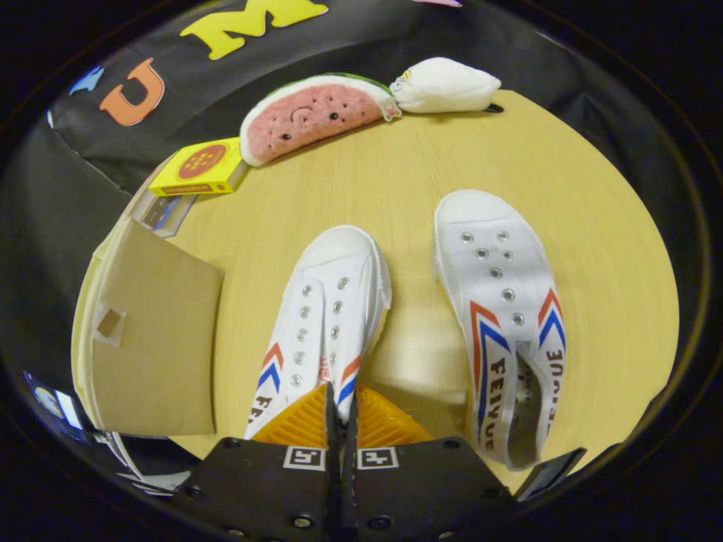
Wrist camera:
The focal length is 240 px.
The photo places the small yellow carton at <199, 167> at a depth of 39.5cm.
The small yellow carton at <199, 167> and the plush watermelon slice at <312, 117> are 28.8cm apart.
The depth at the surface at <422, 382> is 15.8cm.
